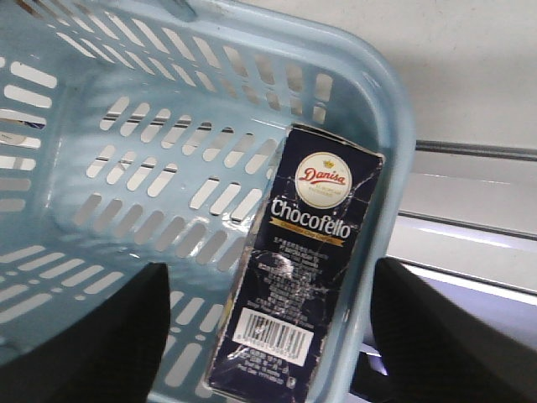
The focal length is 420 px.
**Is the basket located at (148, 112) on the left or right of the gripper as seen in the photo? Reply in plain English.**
For alignment with the basket located at (148, 112), the direction of travel is left.

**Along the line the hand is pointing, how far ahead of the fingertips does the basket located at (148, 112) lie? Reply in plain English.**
For the fingertips to be even with the basket located at (148, 112), the arm must advance 0.239 m.

